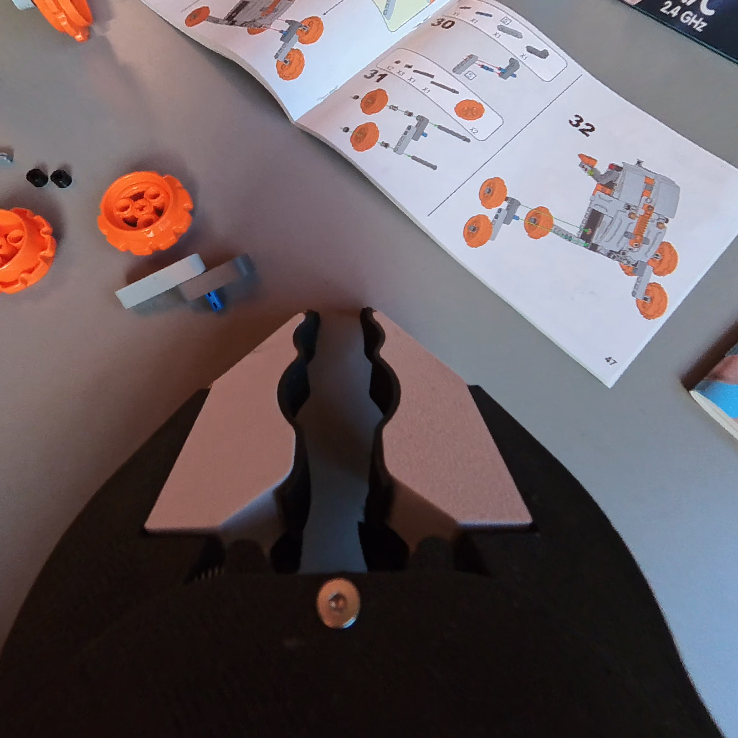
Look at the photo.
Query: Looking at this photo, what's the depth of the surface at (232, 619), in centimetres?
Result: 5.0 centimetres.
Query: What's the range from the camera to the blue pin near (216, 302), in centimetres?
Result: 14.9 centimetres.
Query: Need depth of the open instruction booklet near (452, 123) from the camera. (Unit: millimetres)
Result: 171 millimetres.
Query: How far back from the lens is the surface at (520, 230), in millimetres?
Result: 165 millimetres.
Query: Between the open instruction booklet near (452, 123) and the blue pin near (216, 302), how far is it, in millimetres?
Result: 139 millimetres.
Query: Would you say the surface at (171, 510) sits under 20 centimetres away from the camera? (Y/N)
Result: Y.
